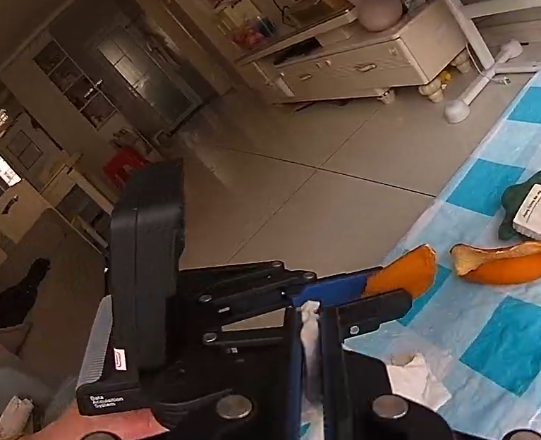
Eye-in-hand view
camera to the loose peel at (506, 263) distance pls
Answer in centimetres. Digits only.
25

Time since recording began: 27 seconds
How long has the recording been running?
27 seconds

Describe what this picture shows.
A black gripper holds a piece of orange peel over a blue and white checked cloth, with another piece of peel nearby and a tiled room with a cabinet behind.

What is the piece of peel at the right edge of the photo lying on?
a checked tablecloth

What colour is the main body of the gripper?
black

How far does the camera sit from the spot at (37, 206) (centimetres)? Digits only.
270

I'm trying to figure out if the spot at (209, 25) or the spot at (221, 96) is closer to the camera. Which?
spot at (209, 25)

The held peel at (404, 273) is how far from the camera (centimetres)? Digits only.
23

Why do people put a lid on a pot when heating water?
It keeps the heat in so the water boils sooner.

